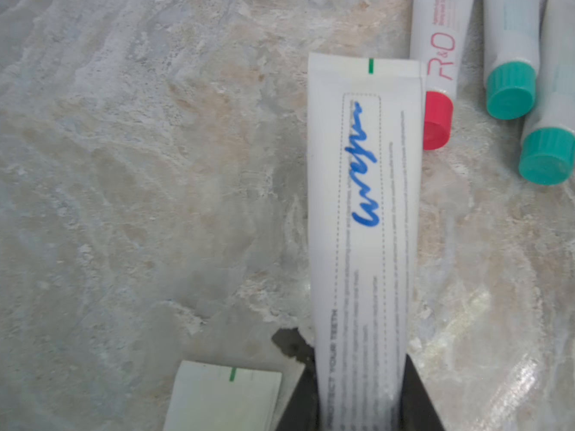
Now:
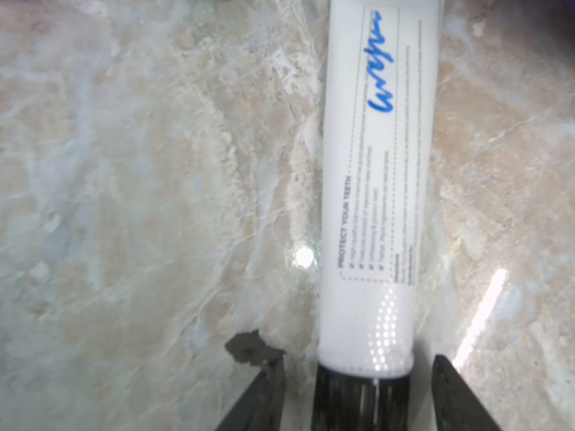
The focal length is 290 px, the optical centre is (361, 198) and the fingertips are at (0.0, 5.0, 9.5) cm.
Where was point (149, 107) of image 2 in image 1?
[490, 251]
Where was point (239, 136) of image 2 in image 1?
[545, 293]
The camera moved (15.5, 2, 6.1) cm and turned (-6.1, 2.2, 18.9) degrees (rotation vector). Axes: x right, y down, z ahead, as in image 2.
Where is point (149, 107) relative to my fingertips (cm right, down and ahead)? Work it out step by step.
Match in image 1: (490, 251)
Lens distortion: small
Corrected for the turn = (490, 251) rotated by (6.1, -2.2, -18.9) degrees = (481, 178)
Shift in x = 481 - 149 = 332 px
Pixels from centre = 481 - 361 = 120 px
Depth = (focal length * move right - pixels from centre * move ahead) / shift = (290 * 15.5 - 120 * 6.1) / 332 = (4495 - 732) / 332 = 3763 / 332 = 11.3 cm
Right of the camera ~ -8.3 cm
Down from the camera ~ -3.4 cm
Offset = (right, down, depth) - fingertips = (-8.3, -3.4, 11.3) - (0.0, 5.0, 9.5) = (-8.3, -8.4, 1.8) cm
Is that point where the fingertips would close? no
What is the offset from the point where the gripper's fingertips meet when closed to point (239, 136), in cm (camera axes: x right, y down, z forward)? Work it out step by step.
Match in image 1: (545, 293)
Lens distortion: small
Corrected for the turn = (545, 293) rotated by (6.1, -2.2, -18.9) degrees = (542, 199)
Shift in x = 542 - 239 = 303 px
Pixels from centre = 542 - 361 = 181 px
Depth = (focal length * move right - pixels from centre * move ahead) / shift = (290 * 15.5 - 181 * 6.1) / 303 = (4495 - 1104.1) / 303 = 3390.9 / 303 = 11.2 cm
Right of the camera ~ -4.7 cm
Down from the camera ~ -2.2 cm
Offset = (right, down, depth) - fingertips = (-4.7, -2.2, 11.2) - (0.0, 5.0, 9.5) = (-4.7, -7.2, 1.7) cm
Is that point where the fingertips would close? no
